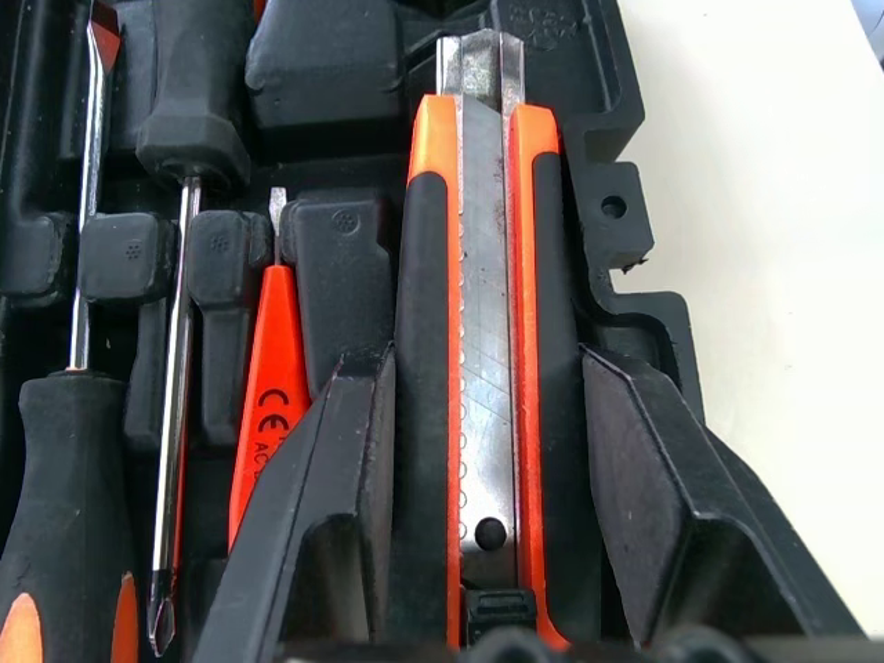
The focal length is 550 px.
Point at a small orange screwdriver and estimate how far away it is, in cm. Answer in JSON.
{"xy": [278, 394], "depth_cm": 10.6}
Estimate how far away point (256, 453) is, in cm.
10.2
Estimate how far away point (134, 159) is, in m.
0.13
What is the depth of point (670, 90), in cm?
13.1
